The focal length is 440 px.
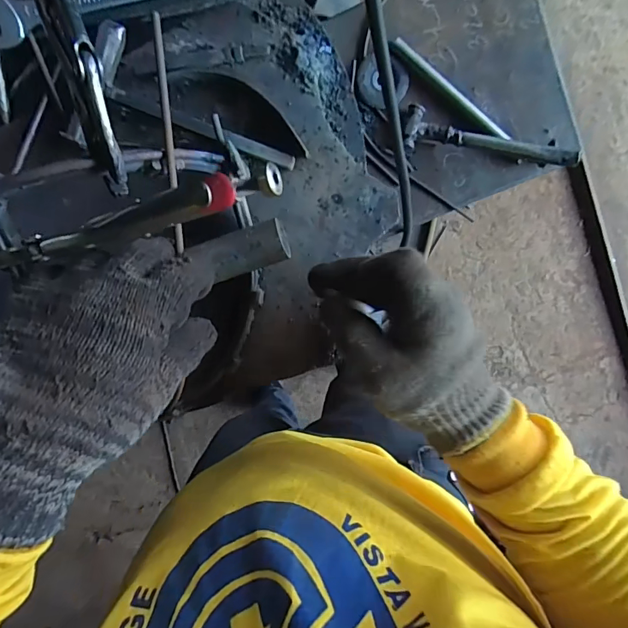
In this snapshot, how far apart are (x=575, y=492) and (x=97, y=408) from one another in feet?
0.918

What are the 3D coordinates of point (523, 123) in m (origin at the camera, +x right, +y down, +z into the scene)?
(0.303, -0.275, 0.631)

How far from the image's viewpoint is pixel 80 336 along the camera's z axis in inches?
8.51

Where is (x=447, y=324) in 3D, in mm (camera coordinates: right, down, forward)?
(78, 6, 256)

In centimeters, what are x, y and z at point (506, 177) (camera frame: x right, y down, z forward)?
(28.2, -20.0, 64.2)

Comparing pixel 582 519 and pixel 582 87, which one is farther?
pixel 582 87

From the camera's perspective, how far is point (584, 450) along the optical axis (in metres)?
1.260

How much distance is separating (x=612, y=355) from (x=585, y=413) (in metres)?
0.179

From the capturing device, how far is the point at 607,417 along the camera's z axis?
1224 millimetres

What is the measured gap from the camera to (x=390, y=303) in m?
0.266

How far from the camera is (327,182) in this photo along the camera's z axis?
0.356m

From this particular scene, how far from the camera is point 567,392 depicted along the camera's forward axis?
121.9 centimetres

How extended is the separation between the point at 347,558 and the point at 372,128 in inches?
22.65

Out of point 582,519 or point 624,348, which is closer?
point 582,519

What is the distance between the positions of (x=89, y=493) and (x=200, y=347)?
4.053 feet

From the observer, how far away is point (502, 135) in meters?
0.616

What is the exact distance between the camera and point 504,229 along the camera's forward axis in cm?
116.2

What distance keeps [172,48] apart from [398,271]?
0.266 metres

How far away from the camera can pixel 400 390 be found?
26.2cm

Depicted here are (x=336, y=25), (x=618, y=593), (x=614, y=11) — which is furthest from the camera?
(x=614, y=11)

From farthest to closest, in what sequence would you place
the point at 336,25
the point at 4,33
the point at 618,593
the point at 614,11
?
1. the point at 614,11
2. the point at 336,25
3. the point at 4,33
4. the point at 618,593

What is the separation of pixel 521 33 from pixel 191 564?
28.89 inches

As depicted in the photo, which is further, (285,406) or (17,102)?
(285,406)
